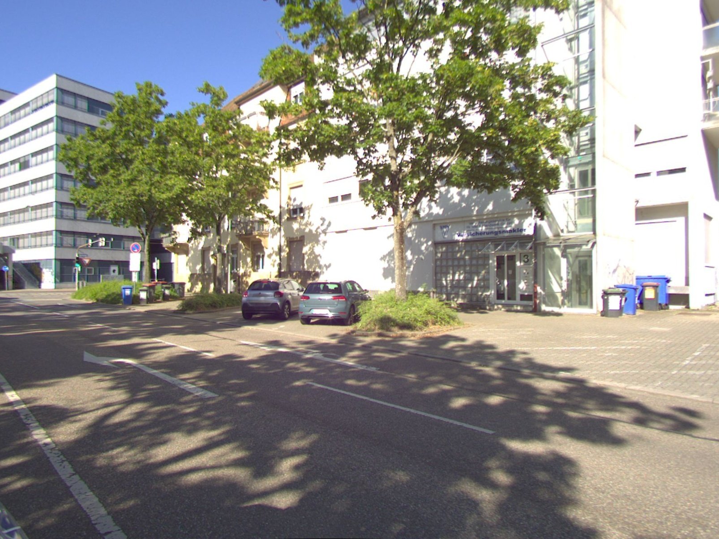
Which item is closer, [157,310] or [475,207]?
[475,207]

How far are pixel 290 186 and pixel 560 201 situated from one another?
16.1m

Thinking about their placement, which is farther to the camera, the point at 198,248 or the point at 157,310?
the point at 198,248

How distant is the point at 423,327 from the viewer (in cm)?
1255

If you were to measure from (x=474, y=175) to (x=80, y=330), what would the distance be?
12514mm

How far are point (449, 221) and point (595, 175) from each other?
244 inches

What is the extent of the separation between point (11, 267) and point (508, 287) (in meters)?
64.8

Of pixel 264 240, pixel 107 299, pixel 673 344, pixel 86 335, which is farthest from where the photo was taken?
pixel 264 240

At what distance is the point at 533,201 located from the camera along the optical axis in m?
17.8

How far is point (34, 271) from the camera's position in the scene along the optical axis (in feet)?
198

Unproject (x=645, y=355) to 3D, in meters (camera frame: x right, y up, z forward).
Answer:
(5.66, -1.67, 9.32)

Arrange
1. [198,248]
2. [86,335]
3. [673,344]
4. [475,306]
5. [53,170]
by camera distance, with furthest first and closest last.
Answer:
[53,170] → [198,248] → [475,306] → [86,335] → [673,344]

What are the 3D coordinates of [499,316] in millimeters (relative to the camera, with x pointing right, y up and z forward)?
(5013, -1646, 16459)

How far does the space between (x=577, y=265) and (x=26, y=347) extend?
1689 centimetres

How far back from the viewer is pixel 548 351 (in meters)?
9.92

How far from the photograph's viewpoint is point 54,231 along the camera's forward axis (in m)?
57.4

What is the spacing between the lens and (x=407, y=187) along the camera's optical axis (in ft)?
45.0

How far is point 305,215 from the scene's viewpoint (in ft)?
90.2

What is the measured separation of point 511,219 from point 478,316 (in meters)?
4.64

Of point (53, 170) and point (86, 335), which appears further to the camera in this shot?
point (53, 170)

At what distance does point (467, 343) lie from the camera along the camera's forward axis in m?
10.9

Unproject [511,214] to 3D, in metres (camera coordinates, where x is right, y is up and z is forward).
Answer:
(6.09, 2.15, 18.51)

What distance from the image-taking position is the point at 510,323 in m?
14.4
